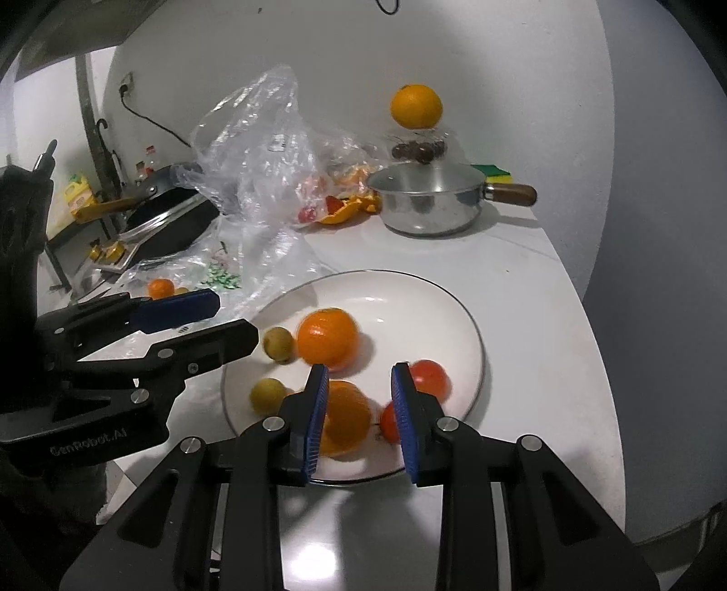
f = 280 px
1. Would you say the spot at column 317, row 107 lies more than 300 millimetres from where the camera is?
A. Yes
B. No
A. Yes
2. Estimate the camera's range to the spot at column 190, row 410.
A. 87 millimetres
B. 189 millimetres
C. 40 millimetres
B. 189 millimetres
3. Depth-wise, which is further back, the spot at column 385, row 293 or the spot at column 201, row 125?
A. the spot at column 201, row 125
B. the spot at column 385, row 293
A. the spot at column 201, row 125
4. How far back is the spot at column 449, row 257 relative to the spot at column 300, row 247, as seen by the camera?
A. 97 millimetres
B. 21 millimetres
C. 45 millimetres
C. 45 millimetres
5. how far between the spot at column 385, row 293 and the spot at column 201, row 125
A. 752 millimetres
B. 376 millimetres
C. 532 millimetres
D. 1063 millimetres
B. 376 millimetres
